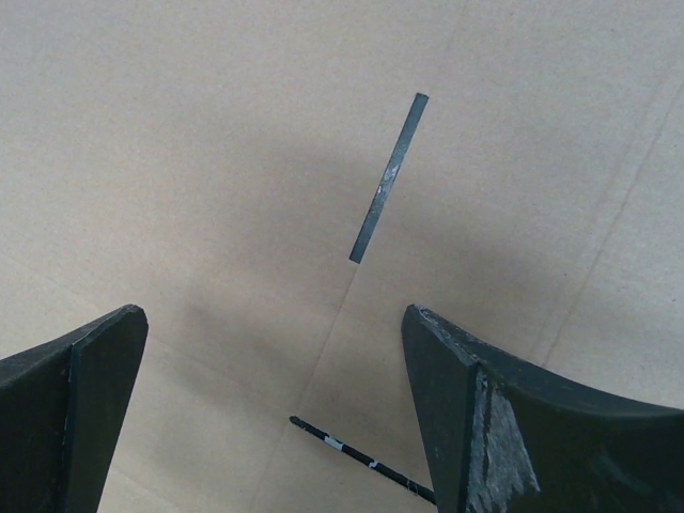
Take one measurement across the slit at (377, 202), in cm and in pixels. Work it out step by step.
Actual size ≈ 6.0 cm
Edges: (353, 262), (423, 94)
Size in pixels = √((423 - 353)² + (262 - 94)²) = 182 px
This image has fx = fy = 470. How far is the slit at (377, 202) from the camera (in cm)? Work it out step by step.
Distance = focal length · actual size / size in pixels = 470 · 6.0 / 182 = 15.5 cm
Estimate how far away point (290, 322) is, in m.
0.167
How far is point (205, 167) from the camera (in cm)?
17.6
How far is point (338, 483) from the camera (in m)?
0.163
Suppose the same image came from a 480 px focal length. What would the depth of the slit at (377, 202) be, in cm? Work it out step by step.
Distance = focal length · actual size / size in pixels = 480 · 6.0 / 182 = 15.8 cm
